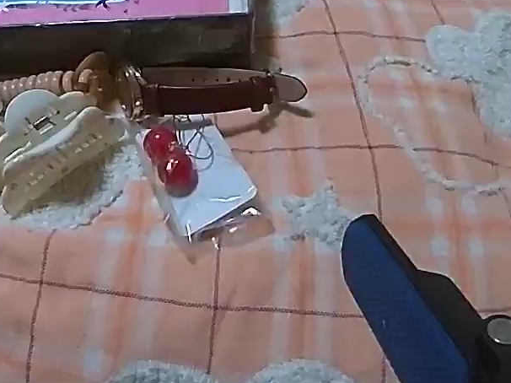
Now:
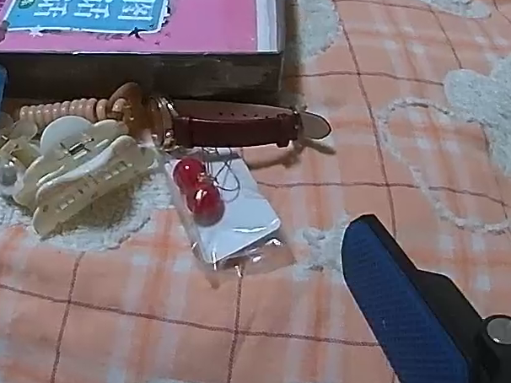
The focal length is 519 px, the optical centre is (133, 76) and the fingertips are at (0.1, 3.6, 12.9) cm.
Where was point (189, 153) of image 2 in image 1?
[159, 122]
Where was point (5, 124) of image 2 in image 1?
out of view
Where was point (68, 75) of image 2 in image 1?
[35, 49]
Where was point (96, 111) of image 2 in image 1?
[62, 83]
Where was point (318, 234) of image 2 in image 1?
[298, 202]
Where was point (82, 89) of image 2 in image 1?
[48, 61]
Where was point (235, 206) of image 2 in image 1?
[209, 174]
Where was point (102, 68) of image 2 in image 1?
[69, 40]
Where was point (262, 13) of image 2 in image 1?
out of view
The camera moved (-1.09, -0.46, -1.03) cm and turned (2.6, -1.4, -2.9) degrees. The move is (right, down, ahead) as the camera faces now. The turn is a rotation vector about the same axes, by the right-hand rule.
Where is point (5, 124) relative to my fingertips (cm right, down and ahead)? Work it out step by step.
In image 1: out of view, so can't triangulate
Estimated depth ≈ 28.9 cm
Right of the camera ≈ -7.3 cm
Down from the camera ≈ 2.7 cm
Offset = (right, down, depth) - fingertips = (-7.3, 2.7, 28.9) - (0.1, 3.6, 12.9) = (-7.4, -0.9, 16.0) cm
Between the fingers? no
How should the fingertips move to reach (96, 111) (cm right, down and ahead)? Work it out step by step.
In image 1: (62, 83)
Lens distortion: small
With the camera's turn undone = (62, 83) rotated by (-2.6, 1.4, 2.9) degrees = (74, 103)
Disparity in x = 74 - 96 = -22 px
Pixels from centre = 74 - 133 = -59 px
Depth = (focal length × move right - pixels from centre × move ahead) / disparity = (519 × (-1.09) - (-59) × (-1.03)) / (-22) = (-565.71 - 60.77) / (-22) = -626.48 / (-22) = 28.5 cm
Right of the camera = (x - centre x) × depth / focal length = (96 - 133) × 28.5 / 519 = -2.0 cm
Down from the camera = (y - centre y) × depth / focal length = (111 - 76) × 28.5 / 519 = 1.9 cm
Offset = (right, down, depth) - fingertips = (-2.0, 1.9, 28.5) - (0.1, 3.6, 12.9) = (-2.1, -1.7, 15.6) cm
Between the fingers? no
